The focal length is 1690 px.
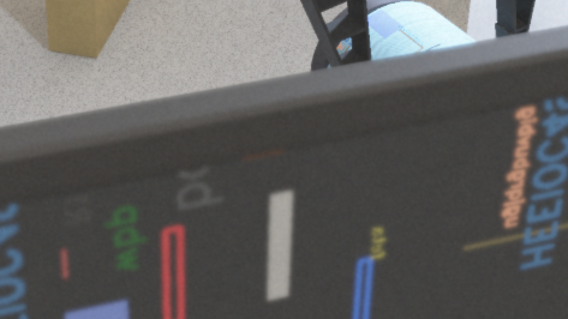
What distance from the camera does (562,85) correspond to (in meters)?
0.28

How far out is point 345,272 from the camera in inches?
11.23

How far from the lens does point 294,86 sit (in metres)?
0.26

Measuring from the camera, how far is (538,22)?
6.366ft

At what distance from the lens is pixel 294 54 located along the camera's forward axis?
2.36 metres

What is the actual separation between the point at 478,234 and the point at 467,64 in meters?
0.04

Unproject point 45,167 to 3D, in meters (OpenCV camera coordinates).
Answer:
(-0.035, 0.001, 0.251)

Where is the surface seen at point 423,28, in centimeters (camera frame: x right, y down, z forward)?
(6.9, -6.5, 83.4)

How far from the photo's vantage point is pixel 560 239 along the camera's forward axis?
0.980 feet

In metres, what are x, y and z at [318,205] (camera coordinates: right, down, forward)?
(0.006, 0.008, 0.274)

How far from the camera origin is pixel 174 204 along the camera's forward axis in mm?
263

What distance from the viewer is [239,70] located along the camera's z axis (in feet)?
7.62

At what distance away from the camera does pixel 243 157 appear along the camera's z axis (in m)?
0.26
